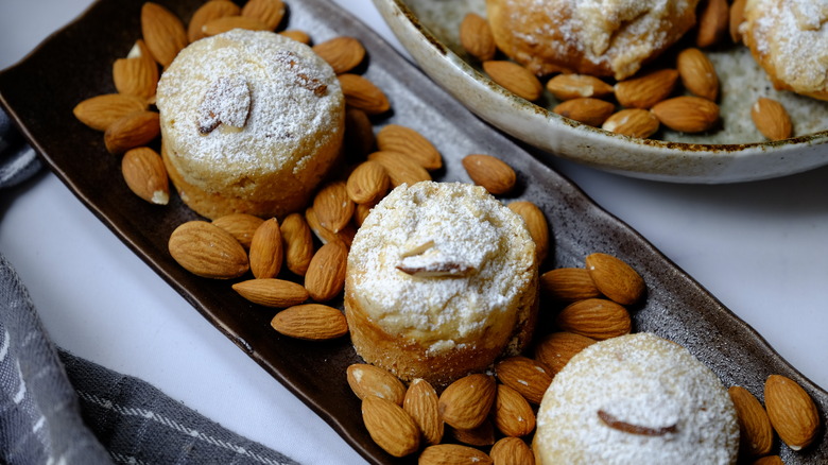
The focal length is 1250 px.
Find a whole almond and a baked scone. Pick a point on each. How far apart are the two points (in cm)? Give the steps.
Whole almond: at (207, 251), depth: about 36.2 cm
Baked scone: at (441, 281), depth: about 33.1 cm
Gap across the image: about 6.8 cm
Depth gap = 36.2 - 33.1 = 3.1 cm
Straight-line distance = sqrt(gap across the image^2 + depth gap^2) = sqrt(6.8^2 + 3.1^2) = 7.5 cm
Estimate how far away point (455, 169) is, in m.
0.390
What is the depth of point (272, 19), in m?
0.412
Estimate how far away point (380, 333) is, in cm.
33.9
